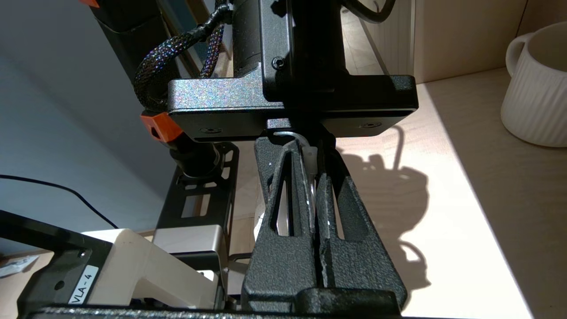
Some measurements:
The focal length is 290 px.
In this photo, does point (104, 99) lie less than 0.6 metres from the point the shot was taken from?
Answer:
No.
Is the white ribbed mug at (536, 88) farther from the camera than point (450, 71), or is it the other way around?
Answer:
Point (450, 71).
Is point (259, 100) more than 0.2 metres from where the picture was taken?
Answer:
No.
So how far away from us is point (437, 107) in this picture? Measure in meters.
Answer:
Approximately 0.393 metres.
